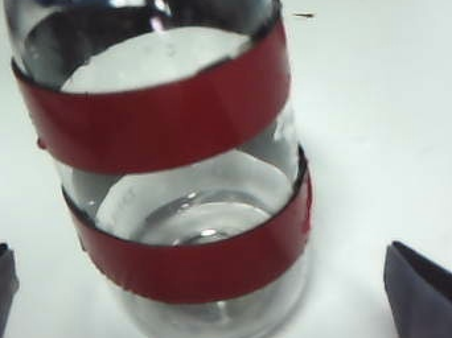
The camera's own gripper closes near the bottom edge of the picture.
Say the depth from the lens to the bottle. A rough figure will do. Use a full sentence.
The bottle sits 4 inches from the camera.
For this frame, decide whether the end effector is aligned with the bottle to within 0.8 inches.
No.
